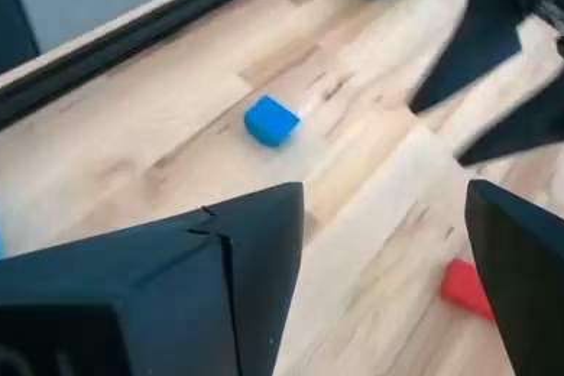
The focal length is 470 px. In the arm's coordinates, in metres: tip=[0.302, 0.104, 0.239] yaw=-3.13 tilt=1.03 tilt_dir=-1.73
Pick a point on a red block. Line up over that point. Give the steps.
Red block: at (460, 289)
Where the gripper would land: below the picture
Gap right in the picture: about 0.150 m
Gap up in the picture: about 0.067 m
Picture right, in the arm's axes = (cos(yaw), sin(yaw)) = (cos(-3.13), sin(-3.13)) = (-1.000, -0.012)
Picture up, in the arm's axes = (-sin(yaw), cos(yaw)) = (0.012, -1.000)
Move = gap right * picture right + gap up * picture up = 0.150 * (-1.000, -0.012) + 0.067 * (0.012, -1.000) = (-0.149, -0.069) m
Target = tip + move = (0.302, 0.104) + (-0.149, -0.069) = (0.153, 0.035) m
Length of the move = sqrt((-0.149)^2 + (-0.069)^2) = 0.164 m
Lined up before moving (within 0.02 m)? 0.164 >= 0.02, so no
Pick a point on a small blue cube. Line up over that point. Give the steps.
Small blue cube: at (271, 123)
Where the gripper would land: below the picture
Gap right in the picture: about -0.010 m
Gap up in the picture: about 0.187 m
Picture right, in the arm's axes = (cos(yaw), sin(yaw)) = (cos(-3.13), sin(-3.13)) = (-1.000, -0.012)
Picture up, in the arm's axes = (-sin(yaw), cos(yaw)) = (0.012, -1.000)
Move = gap right * picture right + gap up * picture up = -0.010 * (-1.000, -0.012) + 0.187 * (0.012, -1.000) = (0.012, -0.187) m
Target = tip + move = (0.302, 0.104) + (0.012, -0.187) = (0.314, -0.083) m
Length of the move = sqrt(0.012^2 + (-0.187)^2) = 0.187 m
Lined up before moving (within 0.02 m)? 0.187 >= 0.02, so no
